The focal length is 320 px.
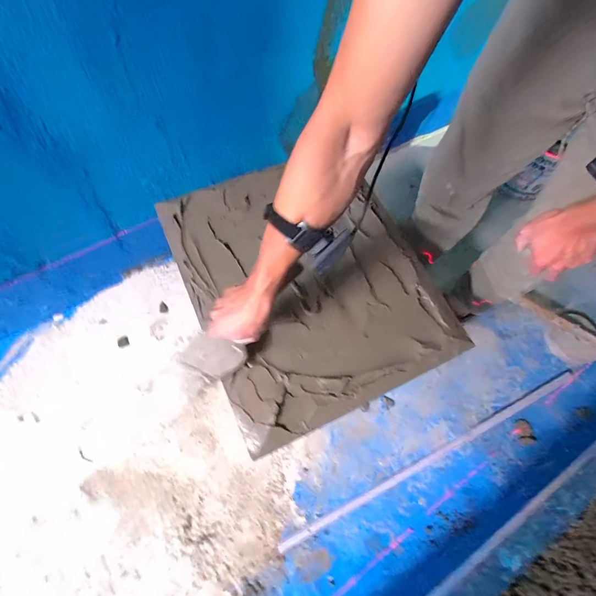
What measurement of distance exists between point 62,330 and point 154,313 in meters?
0.278

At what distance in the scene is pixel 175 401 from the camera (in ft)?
3.106

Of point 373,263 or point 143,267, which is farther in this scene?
point 143,267

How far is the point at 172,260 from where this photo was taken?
3.574 feet

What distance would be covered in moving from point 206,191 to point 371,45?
1.832ft

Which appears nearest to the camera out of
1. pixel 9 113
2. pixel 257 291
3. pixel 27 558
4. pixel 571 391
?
pixel 257 291

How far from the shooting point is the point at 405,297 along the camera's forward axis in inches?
27.58

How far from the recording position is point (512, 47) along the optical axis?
53.4 cm

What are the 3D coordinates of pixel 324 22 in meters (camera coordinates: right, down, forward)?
(0.059, -0.610, 0.709)

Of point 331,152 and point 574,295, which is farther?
point 574,295

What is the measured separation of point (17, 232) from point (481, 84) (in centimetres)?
102.1

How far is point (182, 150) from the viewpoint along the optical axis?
0.796 metres

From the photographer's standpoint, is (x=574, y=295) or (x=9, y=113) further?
(x=574, y=295)

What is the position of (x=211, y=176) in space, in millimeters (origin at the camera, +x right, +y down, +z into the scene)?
(-241, -341, 896)

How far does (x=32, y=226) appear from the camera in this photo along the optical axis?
752 mm

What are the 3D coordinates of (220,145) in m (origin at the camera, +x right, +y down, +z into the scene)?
(-0.204, -0.399, 0.838)

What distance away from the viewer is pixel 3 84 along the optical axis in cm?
52.1

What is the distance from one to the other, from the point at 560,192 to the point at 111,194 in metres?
0.936

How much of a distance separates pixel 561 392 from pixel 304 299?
95.8 cm

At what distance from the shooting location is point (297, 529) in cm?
85.0

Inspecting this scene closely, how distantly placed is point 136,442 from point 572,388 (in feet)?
4.454

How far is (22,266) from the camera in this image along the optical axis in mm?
795

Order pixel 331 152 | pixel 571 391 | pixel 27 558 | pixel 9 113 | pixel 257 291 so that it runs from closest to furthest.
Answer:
pixel 331 152 → pixel 257 291 → pixel 9 113 → pixel 27 558 → pixel 571 391
